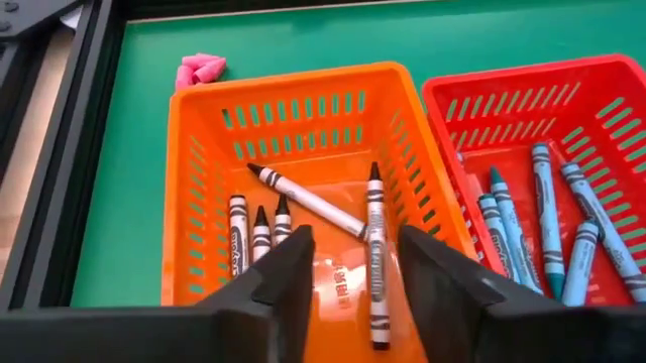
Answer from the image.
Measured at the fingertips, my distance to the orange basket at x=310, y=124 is 3.5 inches.
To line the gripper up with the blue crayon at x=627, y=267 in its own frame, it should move 5.7 inches right and 1.7 inches down.
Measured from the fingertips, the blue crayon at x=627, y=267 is 6.3 inches away.
